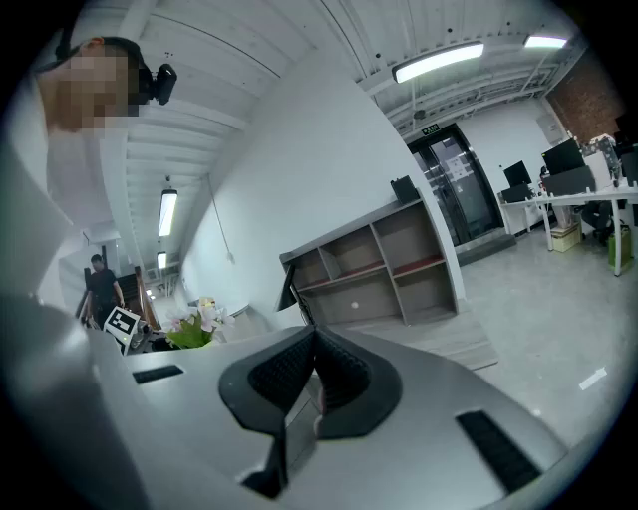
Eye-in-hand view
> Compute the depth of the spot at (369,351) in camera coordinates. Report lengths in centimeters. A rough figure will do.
7 cm
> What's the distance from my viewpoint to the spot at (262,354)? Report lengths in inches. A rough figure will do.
3 in
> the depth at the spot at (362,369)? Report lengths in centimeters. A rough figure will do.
6 cm
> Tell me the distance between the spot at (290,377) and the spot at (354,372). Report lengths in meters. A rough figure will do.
0.04 m
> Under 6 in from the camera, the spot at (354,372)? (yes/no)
yes
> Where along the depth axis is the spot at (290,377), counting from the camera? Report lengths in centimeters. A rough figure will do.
7 cm
